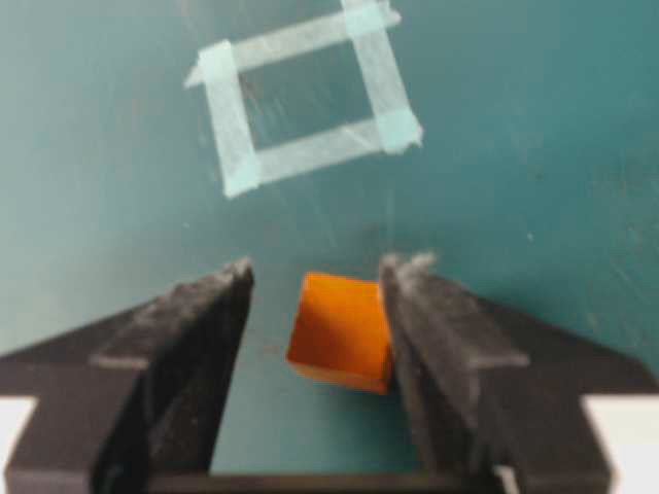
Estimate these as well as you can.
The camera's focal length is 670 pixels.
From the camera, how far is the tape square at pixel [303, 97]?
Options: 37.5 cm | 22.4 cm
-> 22.4 cm
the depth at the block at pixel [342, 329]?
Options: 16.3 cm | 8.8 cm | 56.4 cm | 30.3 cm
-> 16.3 cm
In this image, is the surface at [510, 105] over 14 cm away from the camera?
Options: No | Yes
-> Yes
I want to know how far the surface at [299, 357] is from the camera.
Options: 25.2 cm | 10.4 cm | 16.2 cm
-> 16.2 cm
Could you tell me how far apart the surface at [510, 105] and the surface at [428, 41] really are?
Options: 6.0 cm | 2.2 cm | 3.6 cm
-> 3.6 cm
